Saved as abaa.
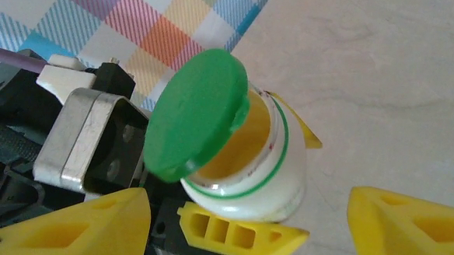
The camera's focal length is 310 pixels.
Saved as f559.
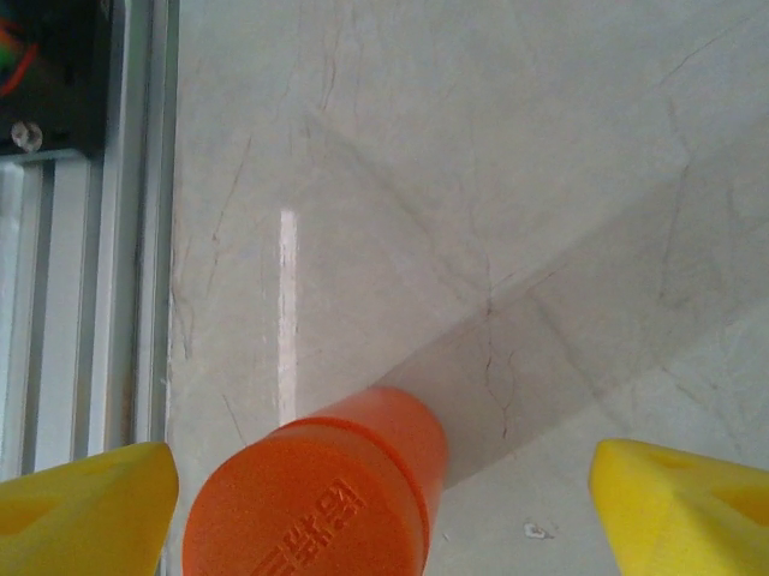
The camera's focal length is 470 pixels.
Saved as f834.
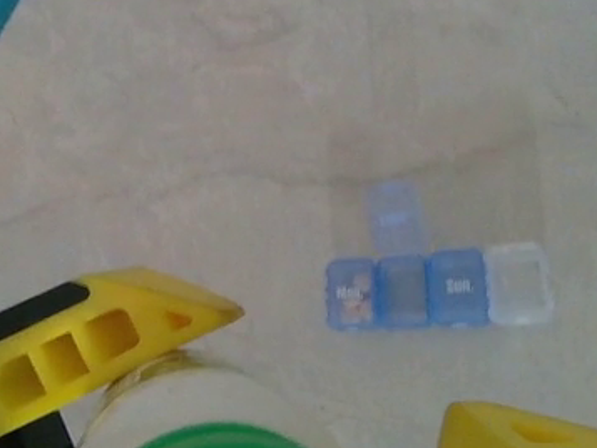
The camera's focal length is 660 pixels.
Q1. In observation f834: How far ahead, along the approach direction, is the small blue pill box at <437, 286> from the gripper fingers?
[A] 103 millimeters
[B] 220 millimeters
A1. B

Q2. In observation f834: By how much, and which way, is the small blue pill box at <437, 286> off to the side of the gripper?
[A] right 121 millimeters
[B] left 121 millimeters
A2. A

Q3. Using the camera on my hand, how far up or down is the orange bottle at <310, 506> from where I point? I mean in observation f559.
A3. down 8 millimeters

